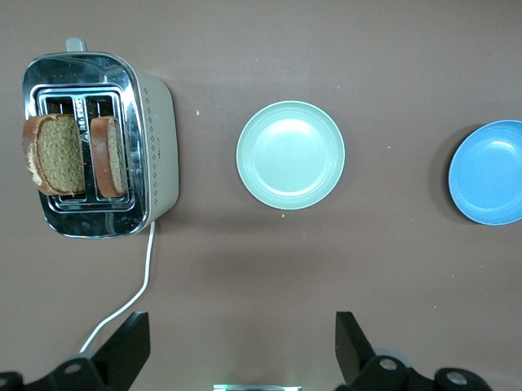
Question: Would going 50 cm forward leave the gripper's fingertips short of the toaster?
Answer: nope

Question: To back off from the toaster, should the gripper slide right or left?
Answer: right

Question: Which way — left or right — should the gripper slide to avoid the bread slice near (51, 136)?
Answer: right

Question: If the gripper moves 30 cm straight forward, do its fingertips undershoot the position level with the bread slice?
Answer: nope

